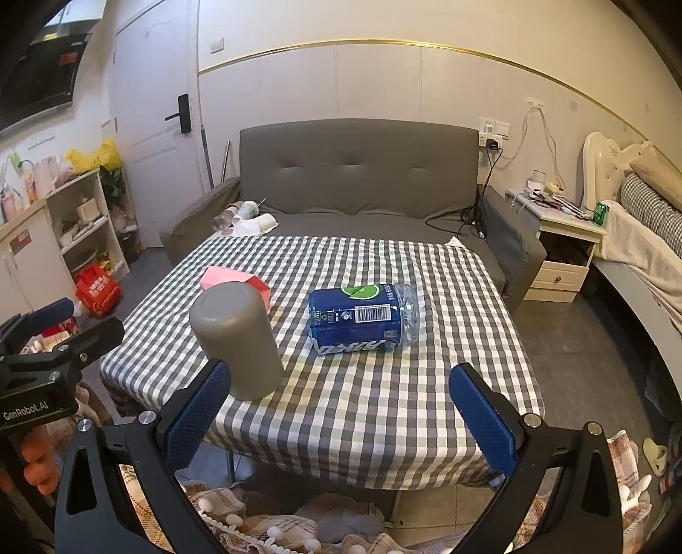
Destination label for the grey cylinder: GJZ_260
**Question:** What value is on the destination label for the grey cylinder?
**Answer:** GJZ_260

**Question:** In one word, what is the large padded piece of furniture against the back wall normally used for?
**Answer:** Sitting

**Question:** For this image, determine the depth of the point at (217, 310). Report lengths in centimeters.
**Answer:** approx. 19.1 cm

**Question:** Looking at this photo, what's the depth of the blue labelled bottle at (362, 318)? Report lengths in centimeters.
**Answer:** approx. 24.8 cm

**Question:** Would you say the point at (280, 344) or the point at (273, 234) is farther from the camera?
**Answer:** the point at (273, 234)

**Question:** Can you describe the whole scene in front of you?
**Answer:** A table with a checked cloth stands in a living space, holding a rounded cylindrical object, a clear plastic container with a printed label and a small pink item. Behind it is a sofa against the wall, with a door and shelves to the left and a bedside cabinet and bed to the right. The jaws of your gripper are visible in the foreground.

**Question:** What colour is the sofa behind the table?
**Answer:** Dark grey

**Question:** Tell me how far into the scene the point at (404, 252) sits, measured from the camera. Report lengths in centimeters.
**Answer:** approx. 45.2 cm

